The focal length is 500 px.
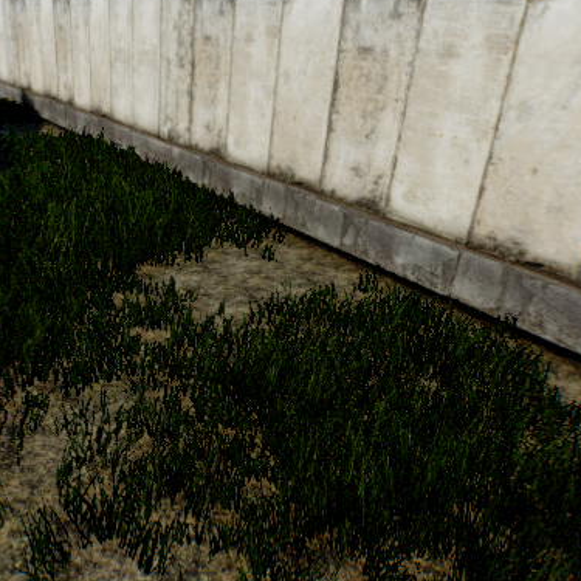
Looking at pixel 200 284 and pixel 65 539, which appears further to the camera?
pixel 200 284

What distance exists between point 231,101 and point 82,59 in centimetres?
666

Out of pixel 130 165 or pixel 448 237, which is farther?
pixel 130 165

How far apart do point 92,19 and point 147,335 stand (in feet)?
34.4

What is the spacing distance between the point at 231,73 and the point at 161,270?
409cm

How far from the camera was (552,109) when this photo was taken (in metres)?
5.00

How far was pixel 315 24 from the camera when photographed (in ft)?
22.5

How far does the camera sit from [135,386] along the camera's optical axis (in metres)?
4.08

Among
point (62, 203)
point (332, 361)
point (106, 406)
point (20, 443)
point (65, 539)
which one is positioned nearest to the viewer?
point (65, 539)

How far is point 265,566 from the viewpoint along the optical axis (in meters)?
2.93

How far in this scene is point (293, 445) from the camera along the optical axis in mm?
3680

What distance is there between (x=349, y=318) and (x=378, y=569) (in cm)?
287

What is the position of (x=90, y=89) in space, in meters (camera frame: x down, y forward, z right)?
(-5.38, 12.60, -5.34)

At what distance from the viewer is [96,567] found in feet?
9.39

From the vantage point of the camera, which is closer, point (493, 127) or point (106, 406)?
point (106, 406)

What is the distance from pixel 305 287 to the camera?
6497mm

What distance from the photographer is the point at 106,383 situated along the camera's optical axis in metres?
4.28

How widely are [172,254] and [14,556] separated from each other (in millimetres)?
4440

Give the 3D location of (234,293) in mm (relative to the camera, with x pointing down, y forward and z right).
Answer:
(20, 6095, -696)

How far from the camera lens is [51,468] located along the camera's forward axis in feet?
11.2

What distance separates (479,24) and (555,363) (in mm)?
3761

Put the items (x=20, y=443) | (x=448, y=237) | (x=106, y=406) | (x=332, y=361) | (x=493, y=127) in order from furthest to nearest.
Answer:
(x=448, y=237), (x=493, y=127), (x=332, y=361), (x=106, y=406), (x=20, y=443)

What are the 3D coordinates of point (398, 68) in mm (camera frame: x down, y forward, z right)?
(-2803, 6089, 1358)
